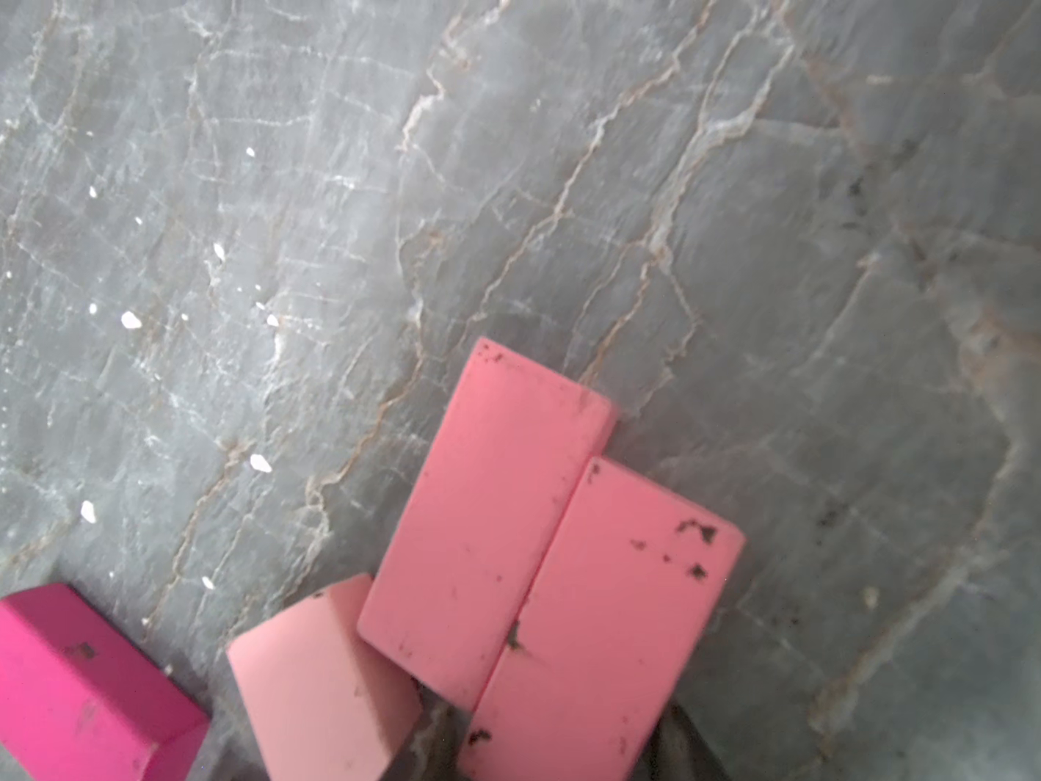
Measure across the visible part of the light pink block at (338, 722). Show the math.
True span ≈ 3.3 cm
Opposite edges: (260, 750), (418, 695)
Span in pixels = √((418 − 260)² + (750 − 695)²) = 167 px
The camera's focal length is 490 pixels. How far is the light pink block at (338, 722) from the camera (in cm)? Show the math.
Distance = focal length × true span / span in pixels = 490 × 3.3 / 167 = 9.7 cm
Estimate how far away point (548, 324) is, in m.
0.103
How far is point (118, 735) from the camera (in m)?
0.111
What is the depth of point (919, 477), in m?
0.085
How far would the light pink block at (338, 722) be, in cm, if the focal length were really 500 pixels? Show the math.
Distance = focal length × true span / span in pixels = 500 × 3.3 / 167 = 9.9 cm
